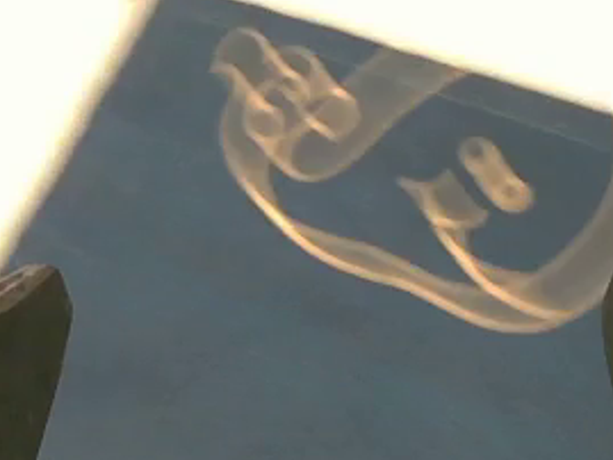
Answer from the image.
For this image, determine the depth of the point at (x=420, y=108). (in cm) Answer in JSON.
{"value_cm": 47.3}

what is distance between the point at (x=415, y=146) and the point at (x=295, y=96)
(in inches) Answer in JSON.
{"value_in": 3.1}

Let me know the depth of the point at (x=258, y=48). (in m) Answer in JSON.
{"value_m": 0.524}

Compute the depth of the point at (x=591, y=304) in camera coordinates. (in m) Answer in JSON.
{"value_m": 0.410}

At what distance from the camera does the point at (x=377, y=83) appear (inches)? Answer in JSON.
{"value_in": 19.2}

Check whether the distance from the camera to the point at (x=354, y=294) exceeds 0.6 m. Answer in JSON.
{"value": false}

